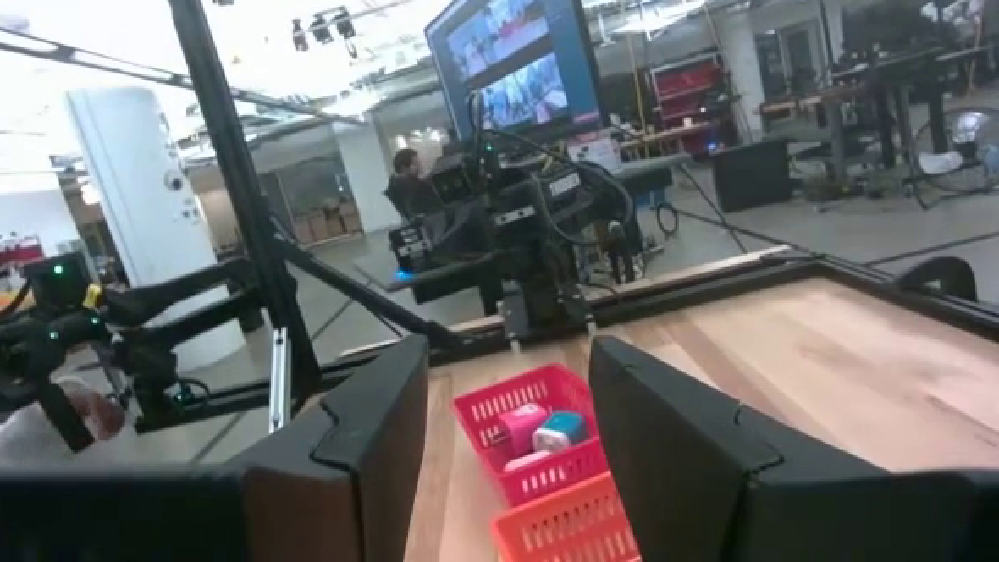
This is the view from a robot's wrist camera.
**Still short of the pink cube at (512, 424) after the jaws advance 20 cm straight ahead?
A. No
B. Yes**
B.

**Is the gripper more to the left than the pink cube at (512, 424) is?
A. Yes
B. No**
A.

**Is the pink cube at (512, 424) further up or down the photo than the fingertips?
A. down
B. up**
A.

